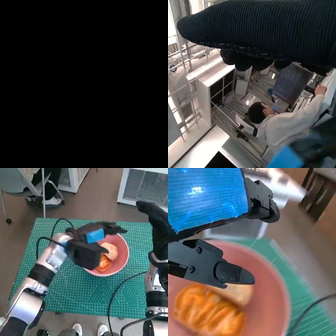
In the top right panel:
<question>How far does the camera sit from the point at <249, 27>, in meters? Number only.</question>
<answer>0.066</answer>
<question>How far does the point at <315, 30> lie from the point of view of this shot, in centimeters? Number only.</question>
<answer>5.6</answer>
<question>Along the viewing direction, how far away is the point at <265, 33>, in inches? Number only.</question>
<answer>2.5</answer>
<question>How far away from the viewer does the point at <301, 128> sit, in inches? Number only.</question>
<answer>38.5</answer>
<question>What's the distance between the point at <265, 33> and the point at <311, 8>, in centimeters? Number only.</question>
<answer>2.0</answer>
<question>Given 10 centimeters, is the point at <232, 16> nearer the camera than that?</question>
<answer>Yes.</answer>
